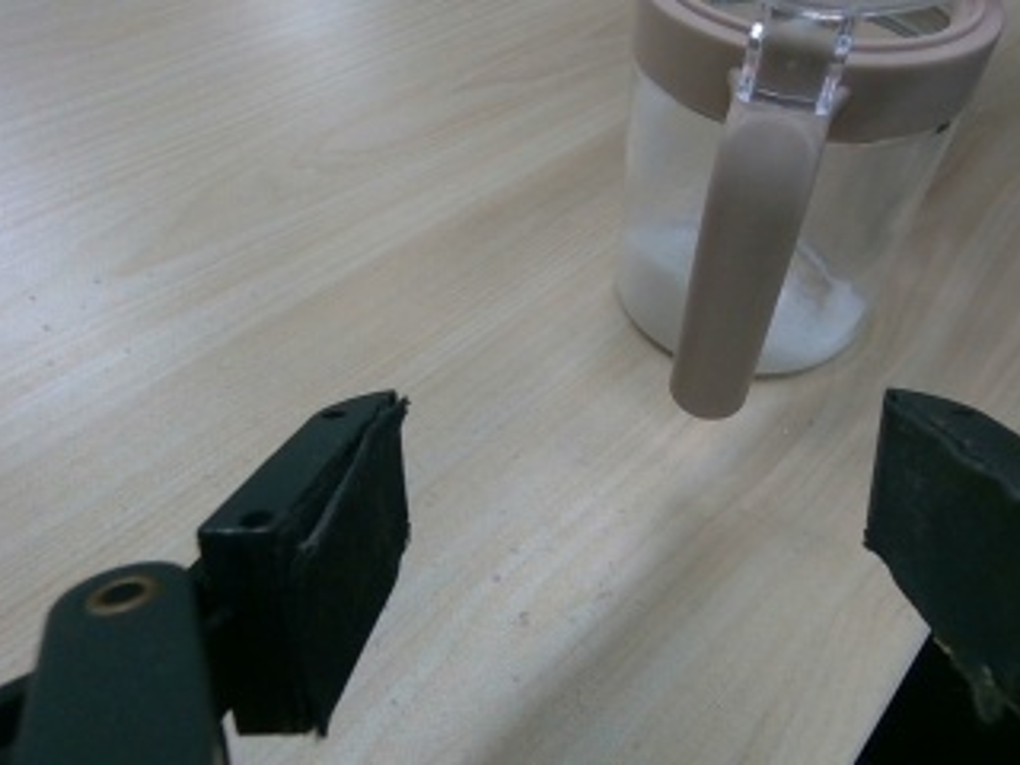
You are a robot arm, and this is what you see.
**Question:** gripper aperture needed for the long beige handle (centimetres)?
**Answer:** 1.8

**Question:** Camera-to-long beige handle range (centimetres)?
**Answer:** 12.1

